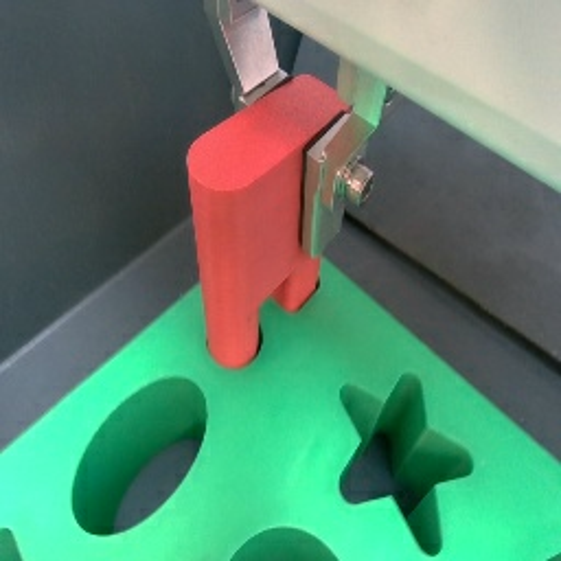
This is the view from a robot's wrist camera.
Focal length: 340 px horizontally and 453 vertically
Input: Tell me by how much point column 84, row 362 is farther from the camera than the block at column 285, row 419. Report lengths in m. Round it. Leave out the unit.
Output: 0.06
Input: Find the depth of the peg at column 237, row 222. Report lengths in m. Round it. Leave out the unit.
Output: 0.11
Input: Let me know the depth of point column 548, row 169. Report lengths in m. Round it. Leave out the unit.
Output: 0.06
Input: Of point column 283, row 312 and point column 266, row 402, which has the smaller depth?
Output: point column 266, row 402
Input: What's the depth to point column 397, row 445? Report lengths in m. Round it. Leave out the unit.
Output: 0.18
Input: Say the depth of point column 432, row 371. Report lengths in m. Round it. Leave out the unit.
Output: 0.16
